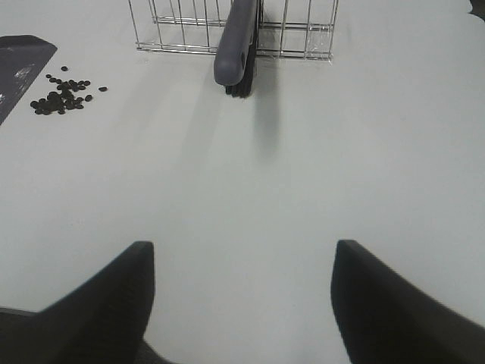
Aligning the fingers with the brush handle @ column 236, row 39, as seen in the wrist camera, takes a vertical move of 6 cm up.
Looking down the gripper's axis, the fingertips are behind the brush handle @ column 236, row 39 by 28 cm.
